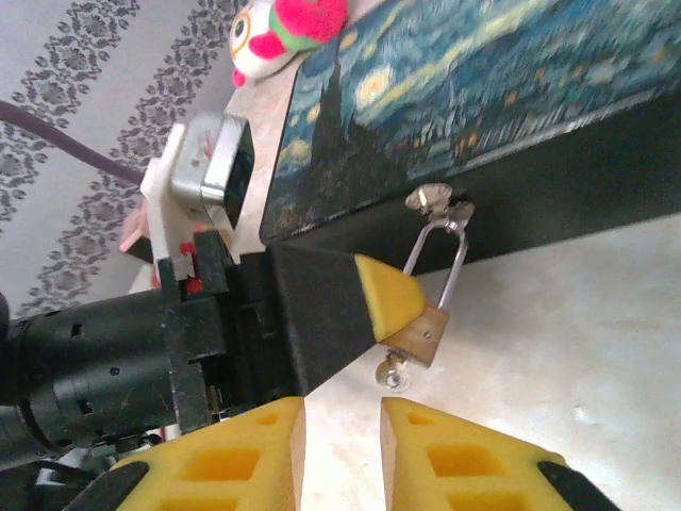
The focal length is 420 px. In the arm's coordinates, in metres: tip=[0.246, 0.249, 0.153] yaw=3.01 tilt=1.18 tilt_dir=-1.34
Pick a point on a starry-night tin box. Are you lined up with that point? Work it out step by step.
Starry-night tin box: pixel (479, 118)
Where the gripper would land if it went straight down: (466, 452)
Gap right in the picture ≈ 0.034 m
Gap up in the picture ≈ 0.133 m
Picture right, in the arm's axes = (cos(yaw), sin(yaw)) = (cos(3.01), sin(3.01)) = (-0.991, 0.131)
Picture up, in the arm's axes = (-sin(yaw), cos(yaw)) = (-0.131, -0.991)
Move = gap right × picture right + gap up × picture up = 0.034 × (-0.991, 0.131) + 0.133 × (-0.131, -0.991) = (-0.051, -0.127) m
Target = tip + move = (0.246, 0.249) + (-0.051, -0.127) = (0.195, 0.122) m
Distance to move = √((-0.051)² + (-0.127)²) = 0.137 m
Lined up (within 0.02 m)? 0.137 ≥ 0.02, so no
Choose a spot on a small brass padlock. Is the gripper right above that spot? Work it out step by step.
Small brass padlock: pixel (422, 332)
Where the gripper would land if it went straight down: (466, 452)
Gap right in the picture ≈ -0.019 m
Gap up in the picture ≈ 0.053 m
Picture right, in the arm's axes = (cos(yaw), sin(yaw)) = (cos(3.01), sin(3.01)) = (-0.991, 0.131)
Picture up, in the arm's axes = (-sin(yaw), cos(yaw)) = (-0.131, -0.991)
Move = gap right × picture right + gap up × picture up = -0.019 × (-0.991, 0.131) + 0.053 × (-0.131, -0.991) = (0.012, -0.055) m
Target = tip + move = (0.246, 0.249) + (0.012, -0.055) = (0.258, 0.194) m
Distance to move = √(0.012² + (-0.055)²) = 0.056 m
Lined up (within 0.02 m)? 0.056 ≥ 0.02, so no
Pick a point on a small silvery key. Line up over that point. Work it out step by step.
Small silvery key: pixel (392, 374)
Where the gripper would land if it went straight down: (466, 452)
Gap right in the picture ≈ -0.036 m
Gap up in the picture ≈ 0.039 m
Picture right, in the arm's axes = (cos(yaw), sin(yaw)) = (cos(3.01), sin(3.01)) = (-0.991, 0.131)
Picture up, in the arm's axes = (-sin(yaw), cos(yaw)) = (-0.131, -0.991)
Move = gap right × picture right + gap up × picture up = -0.036 × (-0.991, 0.131) + 0.039 × (-0.131, -0.991) = (0.031, -0.043) m
Target = tip + move = (0.246, 0.249) + (0.031, -0.043) = (0.277, 0.206) m
Distance to move = √(0.031² + (-0.043)²) = 0.053 m
Lined up before the move (within 0.02 m)? 0.053 ≥ 0.02, so no
